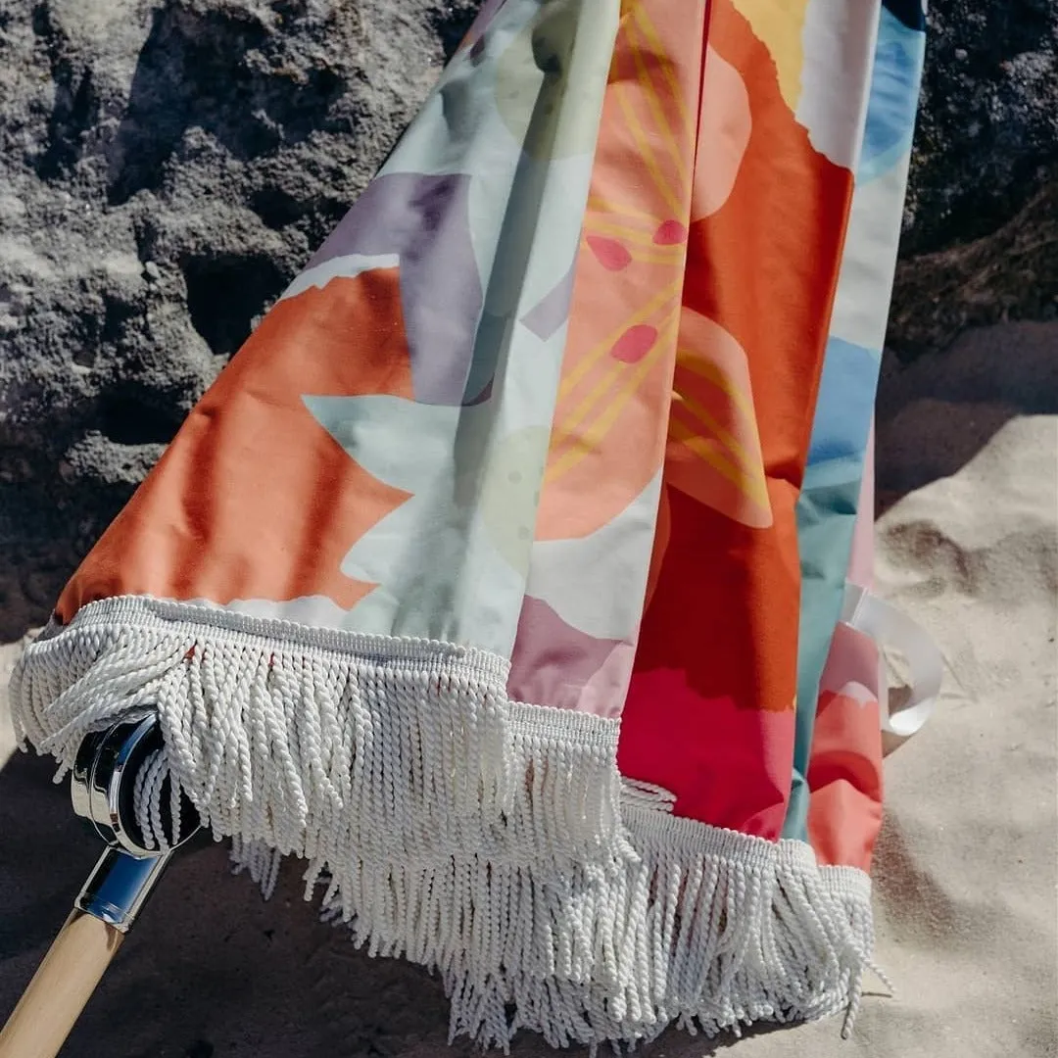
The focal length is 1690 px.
camera to the white fabric strap distance pls
a) 191.4 cm b) 105.7 cm

b)

